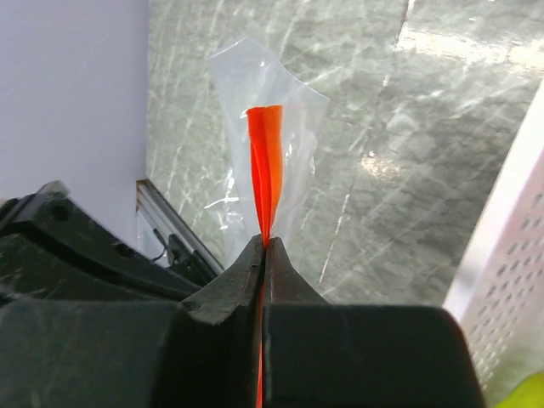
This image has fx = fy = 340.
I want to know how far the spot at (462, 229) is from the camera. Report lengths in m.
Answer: Roughly 0.224 m.
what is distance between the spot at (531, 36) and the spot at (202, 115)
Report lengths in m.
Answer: Roughly 0.390 m.
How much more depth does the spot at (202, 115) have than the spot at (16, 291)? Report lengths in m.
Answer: Roughly 0.358 m.
